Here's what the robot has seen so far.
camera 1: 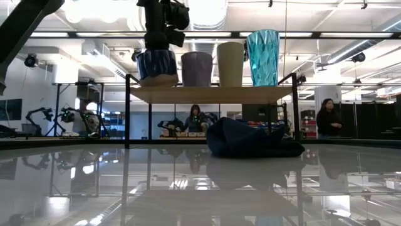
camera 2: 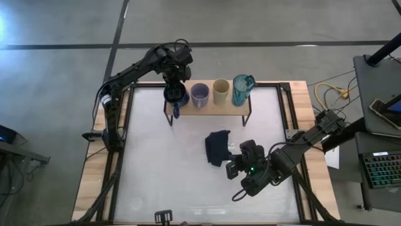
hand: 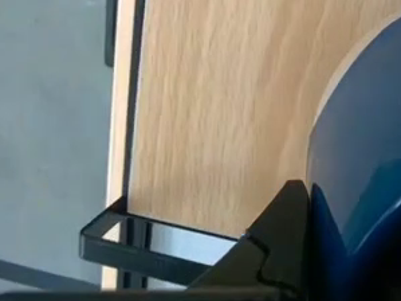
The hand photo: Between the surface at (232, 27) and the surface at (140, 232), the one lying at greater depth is the surface at (140, 232).
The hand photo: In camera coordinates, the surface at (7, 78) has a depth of 101.0 cm.
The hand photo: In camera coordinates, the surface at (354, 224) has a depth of 6.6 cm.
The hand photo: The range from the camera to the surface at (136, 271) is 17.2 cm.
